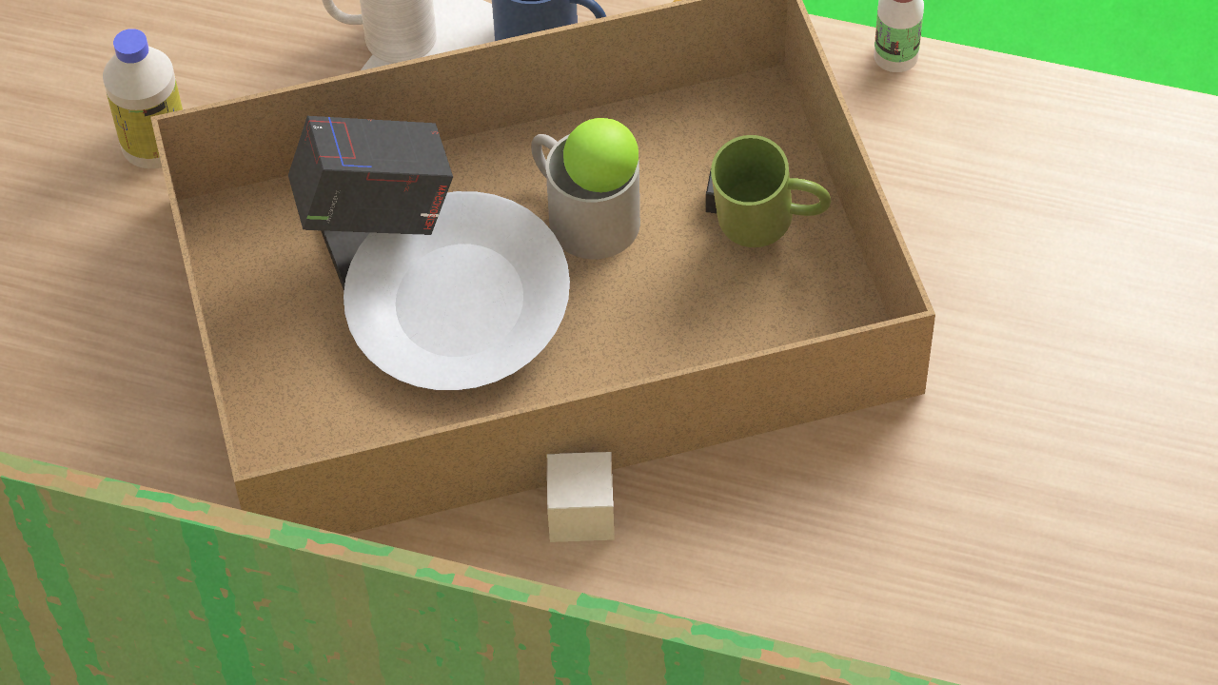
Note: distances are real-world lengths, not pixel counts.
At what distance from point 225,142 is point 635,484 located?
50.0 cm

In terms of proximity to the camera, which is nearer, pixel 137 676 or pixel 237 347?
pixel 137 676

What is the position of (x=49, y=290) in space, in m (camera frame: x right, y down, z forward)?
(-0.508, -0.047, 2.468)

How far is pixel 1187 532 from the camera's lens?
2297 mm

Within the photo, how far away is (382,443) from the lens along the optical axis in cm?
222.2

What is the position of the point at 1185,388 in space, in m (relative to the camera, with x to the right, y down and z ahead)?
(0.505, 0.040, 2.381)

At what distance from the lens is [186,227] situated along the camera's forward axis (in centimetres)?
250.3

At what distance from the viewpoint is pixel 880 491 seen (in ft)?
7.635

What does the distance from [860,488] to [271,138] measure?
2.068ft

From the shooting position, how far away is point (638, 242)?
2.482 metres

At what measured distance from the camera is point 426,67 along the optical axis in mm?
2466

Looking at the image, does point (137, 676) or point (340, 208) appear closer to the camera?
point (137, 676)

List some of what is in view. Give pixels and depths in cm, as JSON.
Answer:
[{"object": "box", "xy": [369, 175], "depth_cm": 235.4}, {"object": "mug", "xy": [758, 191], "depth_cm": 246.7}]

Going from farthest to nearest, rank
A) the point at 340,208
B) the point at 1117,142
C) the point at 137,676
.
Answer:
the point at 1117,142
the point at 340,208
the point at 137,676

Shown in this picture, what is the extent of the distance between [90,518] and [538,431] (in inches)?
17.51

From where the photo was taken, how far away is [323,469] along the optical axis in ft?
7.298

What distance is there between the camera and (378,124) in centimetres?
240.0

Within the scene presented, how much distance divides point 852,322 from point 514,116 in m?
0.385
